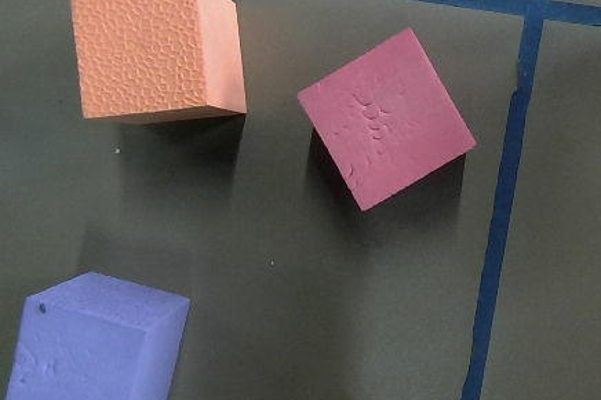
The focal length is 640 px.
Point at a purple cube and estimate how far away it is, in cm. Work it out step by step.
Position in the image: (97, 346)
Opposite edges: (20, 337), (172, 377)
Apparent size = sqrt((172 - 20)^2 + (377 - 337)^2) = 157 px
Actual size ≈ 8.0 cm
Depth = focal length * actual size / apparent size = 640 * 8.0 / 157 = 32.6 cm
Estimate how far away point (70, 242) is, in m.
0.360
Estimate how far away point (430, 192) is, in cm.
34.4
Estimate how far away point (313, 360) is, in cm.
35.3
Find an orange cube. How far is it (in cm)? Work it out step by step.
Position in the image: (156, 40)
Opposite edges: (78, 58), (238, 41)
Apparent size = sqrt((238 - 78)^2 + (58 - 41)^2) = 161 px
Actual size ≈ 7.9 cm
Depth = focal length * actual size / apparent size = 640 * 7.9 / 161 = 31.4 cm
